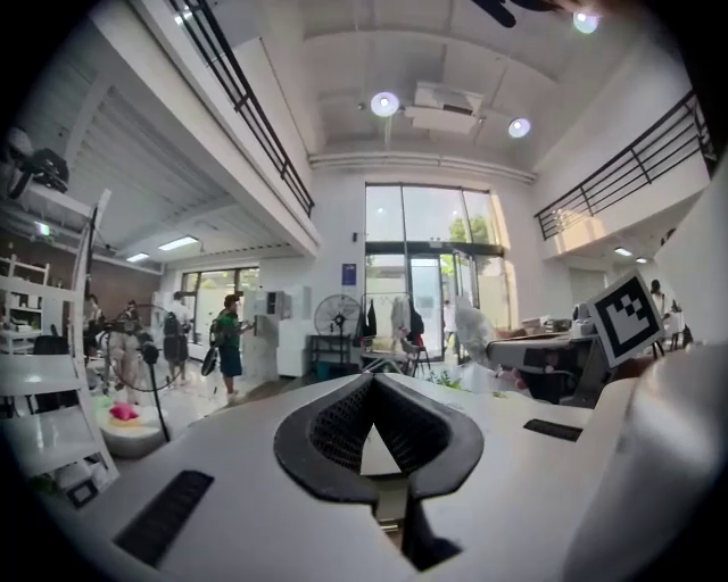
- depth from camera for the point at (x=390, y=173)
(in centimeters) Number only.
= 401.1
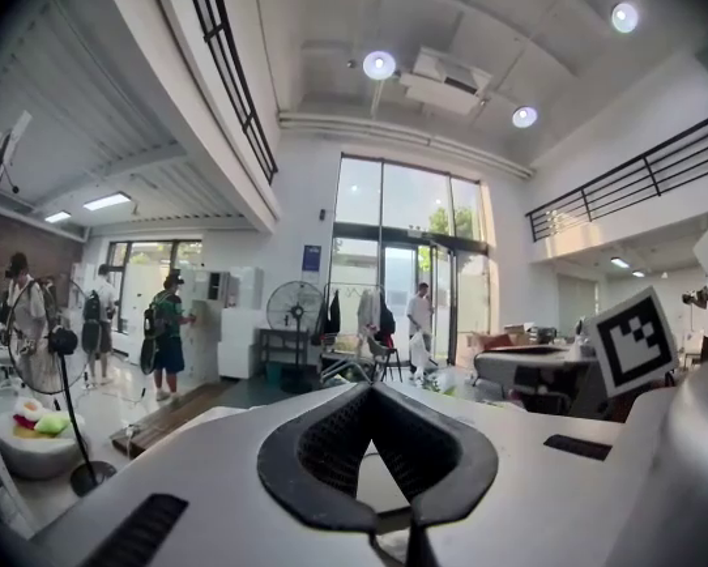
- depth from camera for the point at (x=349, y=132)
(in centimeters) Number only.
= 362.8
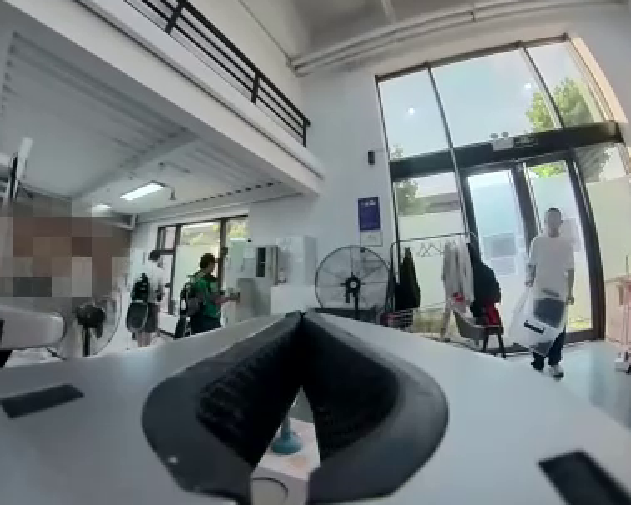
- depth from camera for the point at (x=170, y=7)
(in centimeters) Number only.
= 147.8
